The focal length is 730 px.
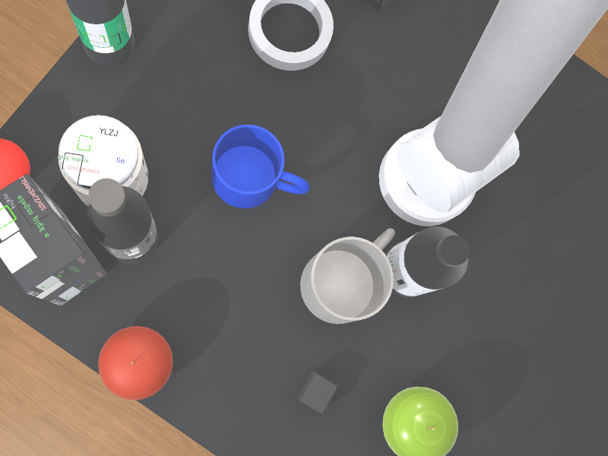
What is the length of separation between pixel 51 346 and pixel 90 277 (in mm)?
783

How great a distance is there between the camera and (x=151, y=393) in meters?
0.773

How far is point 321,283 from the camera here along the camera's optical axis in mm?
865

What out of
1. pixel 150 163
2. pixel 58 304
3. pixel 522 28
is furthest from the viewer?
pixel 150 163

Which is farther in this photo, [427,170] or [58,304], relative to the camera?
[58,304]

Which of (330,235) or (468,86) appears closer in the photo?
(468,86)

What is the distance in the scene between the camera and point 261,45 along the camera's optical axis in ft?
2.903

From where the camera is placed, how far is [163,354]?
0.773 metres

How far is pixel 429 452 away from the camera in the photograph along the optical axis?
0.783 metres

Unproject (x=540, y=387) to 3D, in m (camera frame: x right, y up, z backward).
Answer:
(0.286, -0.192, -0.884)

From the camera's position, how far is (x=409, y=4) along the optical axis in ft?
3.108

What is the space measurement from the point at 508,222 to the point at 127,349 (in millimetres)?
485

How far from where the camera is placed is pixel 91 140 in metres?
0.747

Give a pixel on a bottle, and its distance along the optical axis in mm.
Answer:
(121,221), 670 mm

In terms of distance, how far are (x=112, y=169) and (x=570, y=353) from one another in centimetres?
58.3

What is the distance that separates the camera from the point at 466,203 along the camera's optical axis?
0.874 meters

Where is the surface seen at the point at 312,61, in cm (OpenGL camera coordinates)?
(1.1, 20.5, -90.0)

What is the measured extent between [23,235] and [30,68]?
1039 mm

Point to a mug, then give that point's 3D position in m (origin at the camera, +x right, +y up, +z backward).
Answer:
(251, 167), at (-0.063, 0.072, -0.878)
